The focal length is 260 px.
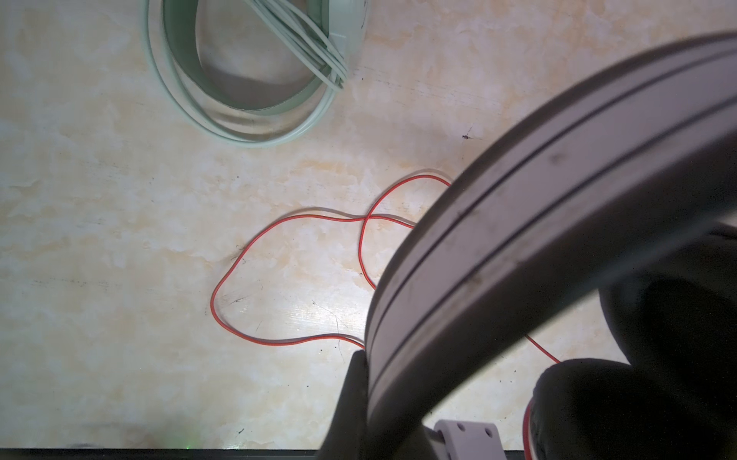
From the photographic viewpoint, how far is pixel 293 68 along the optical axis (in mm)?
280

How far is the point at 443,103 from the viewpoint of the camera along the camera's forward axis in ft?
1.025

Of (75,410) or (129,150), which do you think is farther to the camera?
(75,410)

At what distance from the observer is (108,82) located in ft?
0.836

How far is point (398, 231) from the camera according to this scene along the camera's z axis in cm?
32.2

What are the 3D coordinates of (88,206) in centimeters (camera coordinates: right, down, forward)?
(-29.2, -1.2, 26.5)

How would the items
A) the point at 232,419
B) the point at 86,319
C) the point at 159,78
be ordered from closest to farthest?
the point at 159,78 → the point at 86,319 → the point at 232,419

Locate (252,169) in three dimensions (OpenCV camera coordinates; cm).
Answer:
(-13.3, -5.2, 28.6)

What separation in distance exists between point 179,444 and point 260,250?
243mm

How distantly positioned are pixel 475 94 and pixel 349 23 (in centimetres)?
17.8

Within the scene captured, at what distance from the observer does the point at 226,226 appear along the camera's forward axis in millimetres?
289

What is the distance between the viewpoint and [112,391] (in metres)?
0.291

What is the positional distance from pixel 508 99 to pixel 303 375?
41.6cm

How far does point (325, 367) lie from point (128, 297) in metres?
0.233

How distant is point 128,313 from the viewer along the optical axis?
0.931 feet

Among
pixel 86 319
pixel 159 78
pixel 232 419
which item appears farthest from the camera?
pixel 232 419

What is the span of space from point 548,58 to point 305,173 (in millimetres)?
334

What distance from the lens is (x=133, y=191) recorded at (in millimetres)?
270

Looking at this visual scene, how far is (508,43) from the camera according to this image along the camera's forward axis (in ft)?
1.039

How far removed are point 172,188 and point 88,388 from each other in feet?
0.757

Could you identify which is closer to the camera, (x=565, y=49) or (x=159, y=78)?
(x=159, y=78)

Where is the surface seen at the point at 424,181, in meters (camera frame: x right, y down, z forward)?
(0.065, -0.043, 0.321)
